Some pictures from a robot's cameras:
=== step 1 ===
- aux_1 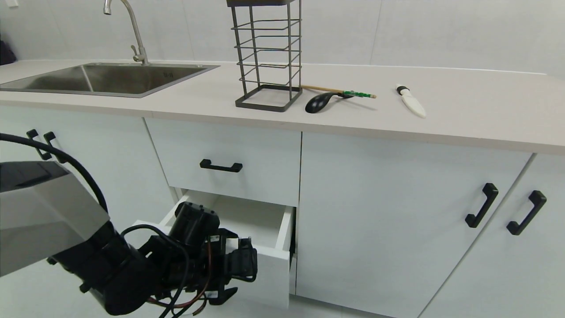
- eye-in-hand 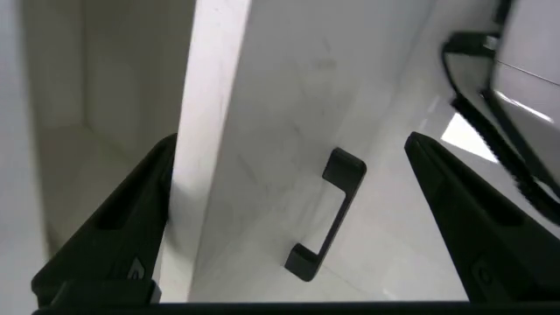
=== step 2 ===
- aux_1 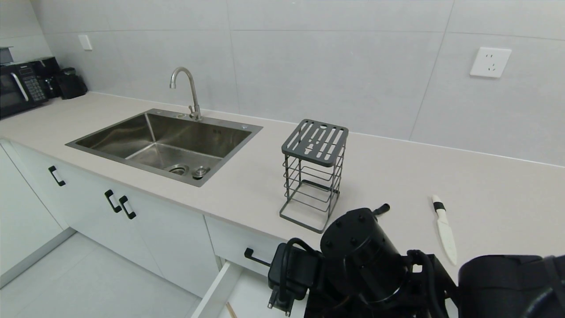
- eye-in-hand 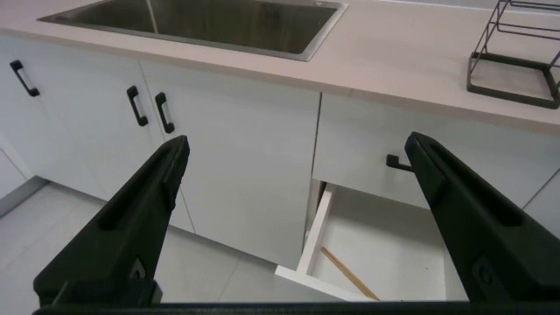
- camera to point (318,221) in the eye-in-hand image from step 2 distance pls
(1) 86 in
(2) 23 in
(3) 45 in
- (2)
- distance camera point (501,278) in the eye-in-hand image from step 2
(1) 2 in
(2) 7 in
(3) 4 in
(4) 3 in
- (4)
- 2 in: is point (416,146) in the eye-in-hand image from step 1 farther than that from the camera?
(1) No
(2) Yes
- (2)
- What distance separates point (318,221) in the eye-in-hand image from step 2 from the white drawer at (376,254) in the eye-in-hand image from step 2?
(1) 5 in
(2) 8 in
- (2)
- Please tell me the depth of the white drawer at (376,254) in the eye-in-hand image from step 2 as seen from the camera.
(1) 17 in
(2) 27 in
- (2)
